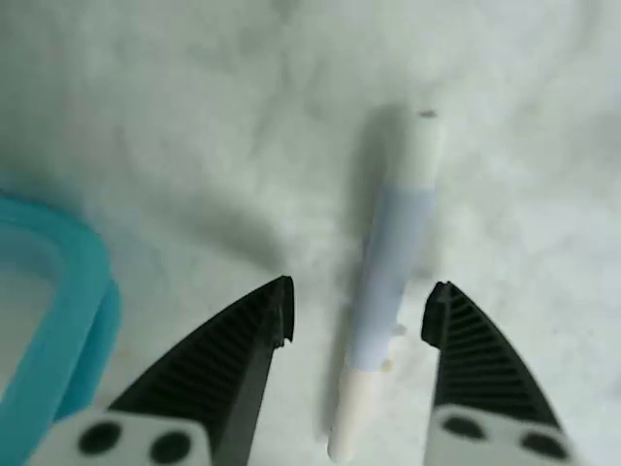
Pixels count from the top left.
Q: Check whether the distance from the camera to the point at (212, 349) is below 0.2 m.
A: Yep
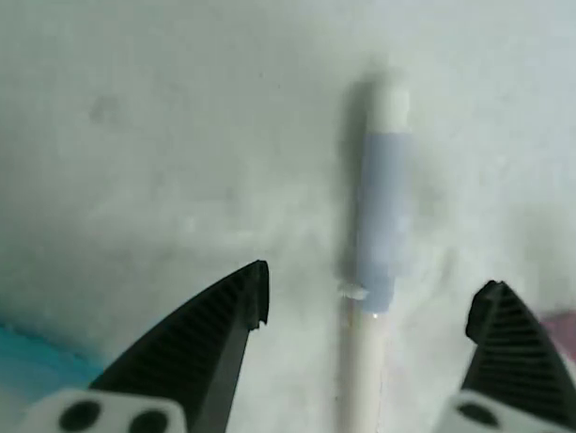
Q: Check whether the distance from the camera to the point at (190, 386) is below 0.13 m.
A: Yep
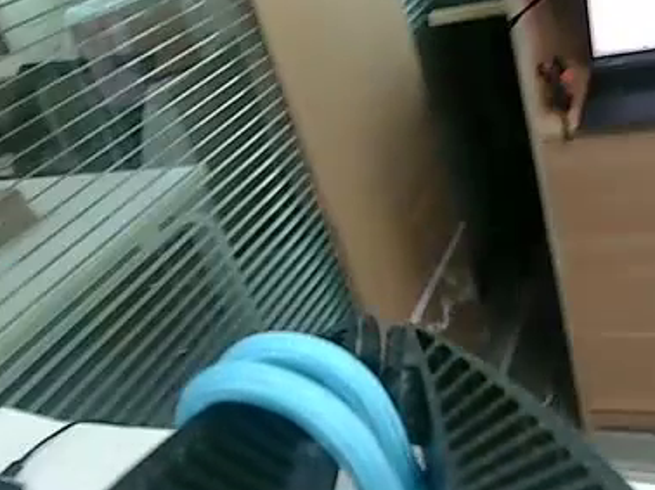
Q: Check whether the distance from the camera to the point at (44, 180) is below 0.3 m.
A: Nope
